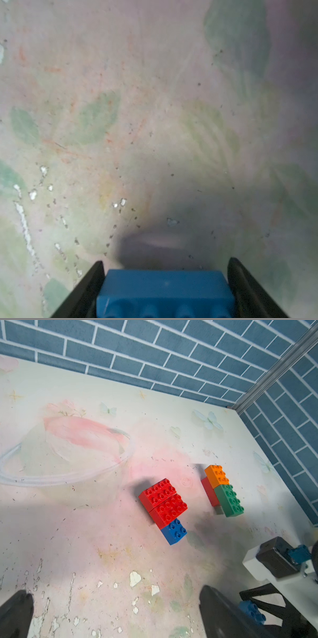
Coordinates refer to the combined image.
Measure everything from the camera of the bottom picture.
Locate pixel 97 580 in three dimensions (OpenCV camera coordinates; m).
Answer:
(-0.083, 0.129, 0.222)

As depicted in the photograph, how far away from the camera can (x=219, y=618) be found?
7.8 centimetres

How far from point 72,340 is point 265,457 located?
677mm

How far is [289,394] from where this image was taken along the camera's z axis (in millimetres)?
730

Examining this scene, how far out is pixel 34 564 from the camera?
18.7 cm

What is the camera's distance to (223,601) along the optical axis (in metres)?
0.082

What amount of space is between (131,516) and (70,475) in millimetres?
122

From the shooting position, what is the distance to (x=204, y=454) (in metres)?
0.522

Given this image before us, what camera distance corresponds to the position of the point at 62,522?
229 mm

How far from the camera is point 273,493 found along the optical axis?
615 millimetres

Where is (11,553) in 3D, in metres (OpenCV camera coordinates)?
(-0.179, 0.085, 0.178)

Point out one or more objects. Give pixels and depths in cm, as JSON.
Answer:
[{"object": "green brick", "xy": [228, 500], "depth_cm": 40.5}, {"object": "orange brick", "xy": [217, 476], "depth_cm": 42.5}, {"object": "small blue brick", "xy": [174, 530], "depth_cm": 30.3}]

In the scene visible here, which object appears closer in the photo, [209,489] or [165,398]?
[209,489]

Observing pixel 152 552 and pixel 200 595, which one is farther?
pixel 152 552

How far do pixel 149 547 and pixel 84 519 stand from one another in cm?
11.5

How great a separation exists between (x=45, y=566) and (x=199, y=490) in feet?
1.123

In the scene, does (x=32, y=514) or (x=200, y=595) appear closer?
(x=200, y=595)

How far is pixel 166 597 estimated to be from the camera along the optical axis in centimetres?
26.8
